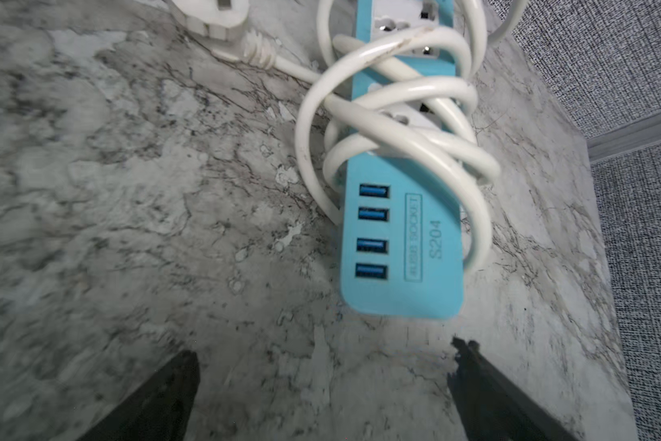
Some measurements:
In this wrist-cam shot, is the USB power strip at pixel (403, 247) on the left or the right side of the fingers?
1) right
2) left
1
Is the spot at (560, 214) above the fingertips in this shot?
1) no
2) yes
2
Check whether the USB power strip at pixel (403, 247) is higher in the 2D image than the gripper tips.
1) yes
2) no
1
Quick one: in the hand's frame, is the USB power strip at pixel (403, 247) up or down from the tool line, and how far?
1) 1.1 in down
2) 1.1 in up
2
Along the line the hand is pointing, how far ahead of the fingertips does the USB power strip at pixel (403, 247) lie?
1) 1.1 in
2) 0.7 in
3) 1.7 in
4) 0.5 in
1
